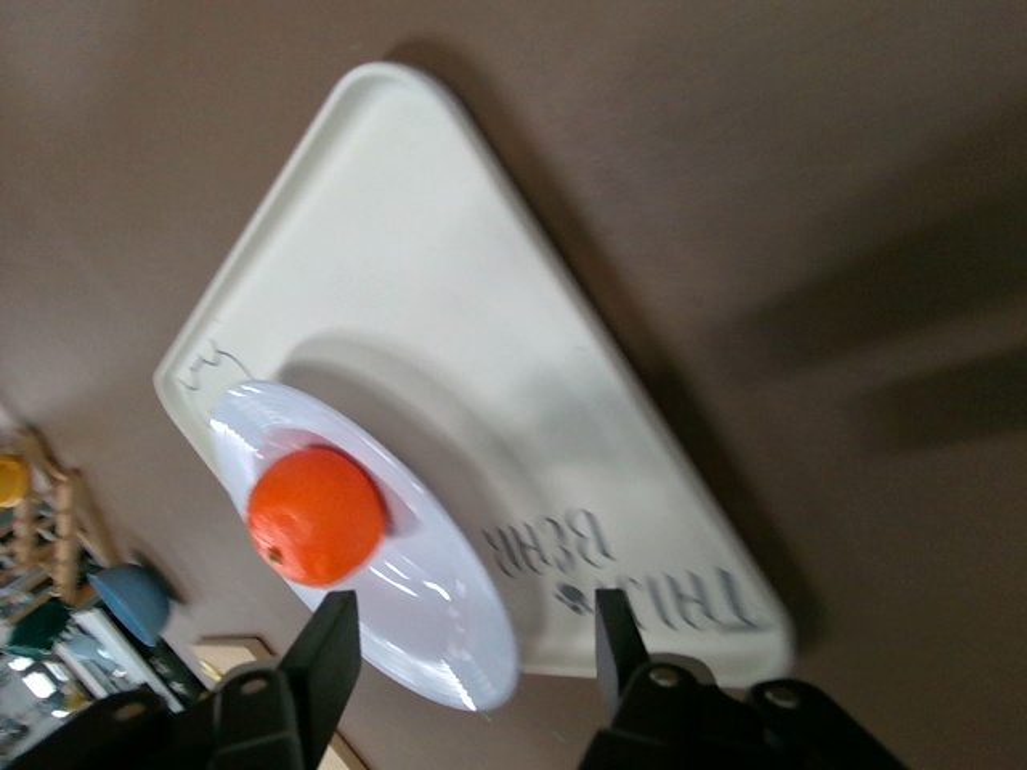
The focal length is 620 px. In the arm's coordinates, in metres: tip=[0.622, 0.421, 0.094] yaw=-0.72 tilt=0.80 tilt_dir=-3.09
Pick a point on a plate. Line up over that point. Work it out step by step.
Plate: pixel (437, 632)
Spot straight below the gripper: (633, 431)
Gap right in the image ≈ -0.095 m
Gap up in the image ≈ -0.187 m
Image right, in the arm's axes = (cos(yaw), sin(yaw)) = (cos(-0.72), sin(-0.72)) = (0.752, -0.659)
Image up, in the arm's axes = (-sin(yaw), cos(yaw)) = (0.659, 0.752)
Move = gap right * image right + gap up * image up = -0.095 * (0.752, -0.659) + (-0.187) * (0.659, 0.752) = (-0.195, -0.078) m
Target = tip + move = (0.622, 0.421) + (-0.195, -0.078) = (0.427, 0.343) m
Length of the move = sqrt((-0.195)^2 + (-0.078)^2) = 0.210 m
Lined up already (within 0.02 m)? 0.210 >= 0.02, so no
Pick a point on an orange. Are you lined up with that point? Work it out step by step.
Orange: pixel (315, 509)
Spot straight below the gripper: (633, 431)
Gap right in the image ≈ -0.141 m
Gap up in the image ≈ -0.086 m
Image right, in the arm's axes = (cos(yaw), sin(yaw)) = (cos(-0.72), sin(-0.72)) = (0.752, -0.659)
Image up, in the arm's axes = (-sin(yaw), cos(yaw)) = (0.659, 0.752)
Move = gap right * image right + gap up * image up = -0.141 * (0.752, -0.659) + (-0.086) * (0.659, 0.752) = (-0.163, 0.028) m
Target = tip + move = (0.622, 0.421) + (-0.163, 0.028) = (0.459, 0.449) m
Length of the move = sqrt((-0.163)^2 + 0.028^2) = 0.165 m
Lined up (within 0.02 m)? 0.165 >= 0.02, so no
